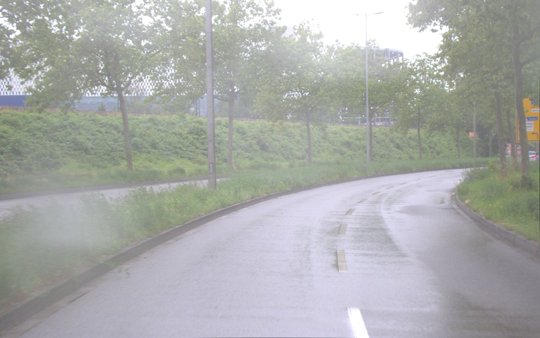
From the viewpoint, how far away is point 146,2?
4931cm

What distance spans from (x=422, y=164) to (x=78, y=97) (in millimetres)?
29536

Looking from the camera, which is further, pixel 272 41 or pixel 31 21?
pixel 272 41

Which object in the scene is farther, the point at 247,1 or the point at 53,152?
the point at 53,152

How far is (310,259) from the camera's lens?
1407 cm

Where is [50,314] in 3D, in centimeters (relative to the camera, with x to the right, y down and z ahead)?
(-205, 140, 910)

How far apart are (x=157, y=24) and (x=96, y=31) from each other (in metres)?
3.22

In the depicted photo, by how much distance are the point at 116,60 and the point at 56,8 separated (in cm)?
1306

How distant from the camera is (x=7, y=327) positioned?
794cm

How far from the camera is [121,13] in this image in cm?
4300

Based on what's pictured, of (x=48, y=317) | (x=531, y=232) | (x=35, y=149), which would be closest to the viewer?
(x=48, y=317)

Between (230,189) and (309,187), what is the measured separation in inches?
389

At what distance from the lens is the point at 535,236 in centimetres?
1650

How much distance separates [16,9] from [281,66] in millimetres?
36267

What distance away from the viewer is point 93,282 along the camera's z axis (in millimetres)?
11082

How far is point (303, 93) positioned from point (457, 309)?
6724 centimetres

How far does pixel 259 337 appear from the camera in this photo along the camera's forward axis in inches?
323

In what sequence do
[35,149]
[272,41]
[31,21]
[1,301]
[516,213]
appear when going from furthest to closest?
[35,149] > [272,41] > [31,21] > [516,213] > [1,301]

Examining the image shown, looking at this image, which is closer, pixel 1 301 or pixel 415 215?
pixel 1 301

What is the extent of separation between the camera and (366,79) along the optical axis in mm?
74506

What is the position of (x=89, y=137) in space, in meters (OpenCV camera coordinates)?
(-14.64, -2.31, 78.92)

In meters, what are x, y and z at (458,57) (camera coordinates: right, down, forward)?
(9.08, -5.14, 46.09)

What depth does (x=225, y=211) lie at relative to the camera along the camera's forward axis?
904 inches
